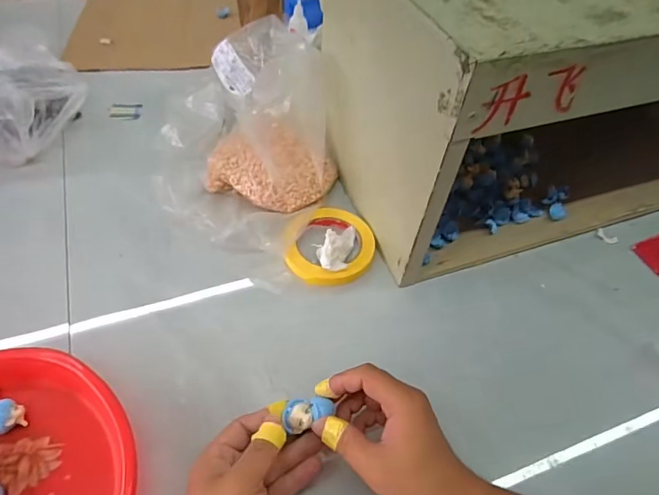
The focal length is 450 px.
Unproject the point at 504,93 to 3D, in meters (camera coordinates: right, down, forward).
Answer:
(0.135, -0.118, 0.348)

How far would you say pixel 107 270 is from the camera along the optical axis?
0.51m

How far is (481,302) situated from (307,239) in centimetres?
22.0

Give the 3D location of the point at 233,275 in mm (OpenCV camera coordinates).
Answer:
(-116, 33, 542)

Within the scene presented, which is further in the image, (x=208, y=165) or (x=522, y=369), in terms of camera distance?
(x=208, y=165)

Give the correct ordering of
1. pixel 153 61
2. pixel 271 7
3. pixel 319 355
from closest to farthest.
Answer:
1. pixel 319 355
2. pixel 271 7
3. pixel 153 61

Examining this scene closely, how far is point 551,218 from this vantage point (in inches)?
23.08

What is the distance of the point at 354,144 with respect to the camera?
564mm

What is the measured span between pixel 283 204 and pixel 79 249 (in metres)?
0.25

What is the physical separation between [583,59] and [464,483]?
0.33 m

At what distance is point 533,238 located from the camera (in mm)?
576

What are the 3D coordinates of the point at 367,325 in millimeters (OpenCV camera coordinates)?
(42, 86, 496)

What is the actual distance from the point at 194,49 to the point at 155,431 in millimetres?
669

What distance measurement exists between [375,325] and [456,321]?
94mm

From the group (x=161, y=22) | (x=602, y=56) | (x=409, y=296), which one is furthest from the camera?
(x=161, y=22)

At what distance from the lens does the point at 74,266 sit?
51.6 centimetres

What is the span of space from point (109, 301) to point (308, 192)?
26.5 centimetres

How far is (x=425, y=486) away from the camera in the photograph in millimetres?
332

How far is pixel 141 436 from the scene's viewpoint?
15.80 inches

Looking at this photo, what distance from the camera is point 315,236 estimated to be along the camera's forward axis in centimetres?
56.5

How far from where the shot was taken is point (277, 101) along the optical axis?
516mm

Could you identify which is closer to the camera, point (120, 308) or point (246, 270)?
point (120, 308)

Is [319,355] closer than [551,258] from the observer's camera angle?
Yes
